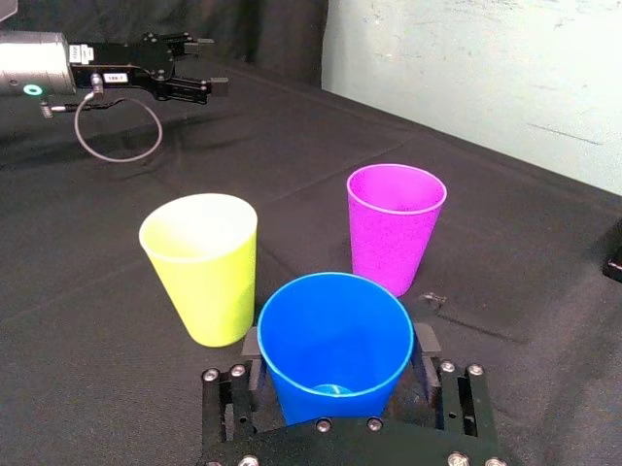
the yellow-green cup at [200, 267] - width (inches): 2.2
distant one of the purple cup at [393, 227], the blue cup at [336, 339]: purple cup
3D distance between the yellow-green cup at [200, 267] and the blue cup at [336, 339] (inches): 3.1
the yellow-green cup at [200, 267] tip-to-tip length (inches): 3.7
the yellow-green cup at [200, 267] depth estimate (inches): 7.5
